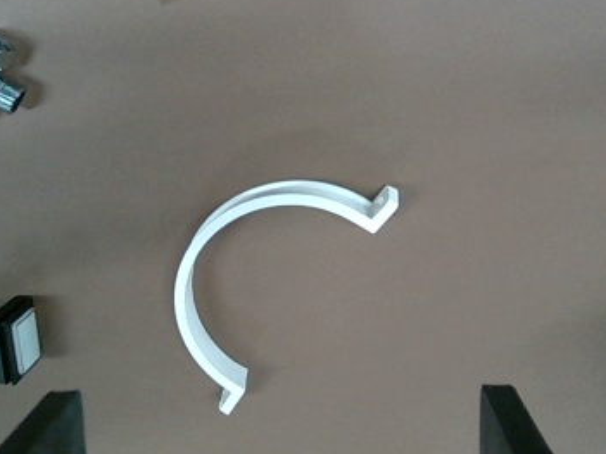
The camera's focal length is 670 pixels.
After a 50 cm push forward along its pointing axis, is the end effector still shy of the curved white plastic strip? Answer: No
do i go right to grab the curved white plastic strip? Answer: Yes
